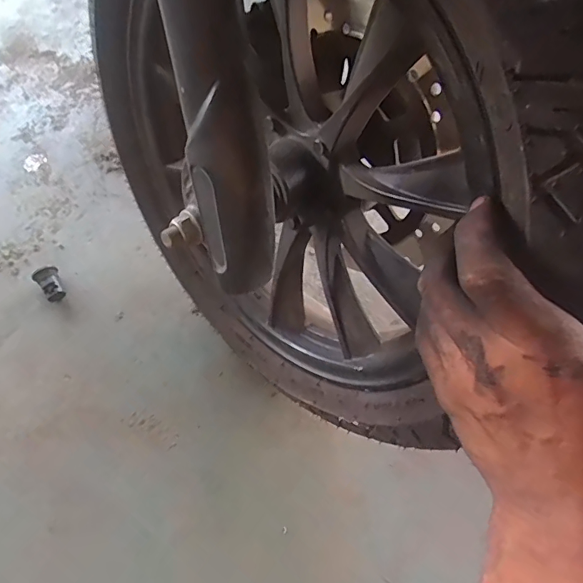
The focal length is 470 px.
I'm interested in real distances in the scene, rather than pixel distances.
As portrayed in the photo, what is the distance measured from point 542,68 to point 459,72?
39 mm

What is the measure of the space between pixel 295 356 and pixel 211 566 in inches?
8.31

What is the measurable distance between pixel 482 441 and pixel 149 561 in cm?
35.5

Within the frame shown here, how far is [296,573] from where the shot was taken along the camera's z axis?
1.407 feet

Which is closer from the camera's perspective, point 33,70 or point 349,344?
point 349,344

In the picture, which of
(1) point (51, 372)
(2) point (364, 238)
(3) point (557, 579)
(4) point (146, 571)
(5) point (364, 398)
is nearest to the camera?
(3) point (557, 579)

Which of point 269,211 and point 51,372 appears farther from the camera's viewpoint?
point 51,372

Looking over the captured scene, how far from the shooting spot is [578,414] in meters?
0.183

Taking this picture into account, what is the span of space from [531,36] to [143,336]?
457mm

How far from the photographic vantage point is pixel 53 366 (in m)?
0.503

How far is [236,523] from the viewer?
44.5 cm

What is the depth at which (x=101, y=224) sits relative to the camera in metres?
0.589

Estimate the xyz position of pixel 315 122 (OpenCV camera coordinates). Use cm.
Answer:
(1.6, -11.2, 31.0)

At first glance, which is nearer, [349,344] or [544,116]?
[544,116]

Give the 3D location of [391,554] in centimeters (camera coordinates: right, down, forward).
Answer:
(9.1, 23.8, 42.6)

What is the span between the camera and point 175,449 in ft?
1.545

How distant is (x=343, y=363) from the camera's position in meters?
0.373

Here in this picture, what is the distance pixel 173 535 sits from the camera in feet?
1.442

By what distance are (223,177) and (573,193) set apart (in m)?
0.157

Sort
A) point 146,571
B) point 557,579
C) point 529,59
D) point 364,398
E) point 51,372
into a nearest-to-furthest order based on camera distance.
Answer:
point 529,59
point 557,579
point 364,398
point 146,571
point 51,372

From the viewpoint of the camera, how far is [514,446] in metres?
0.200

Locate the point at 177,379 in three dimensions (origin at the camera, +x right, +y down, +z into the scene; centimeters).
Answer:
(-12.2, 9.4, 50.2)

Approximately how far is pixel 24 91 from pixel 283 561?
706 mm
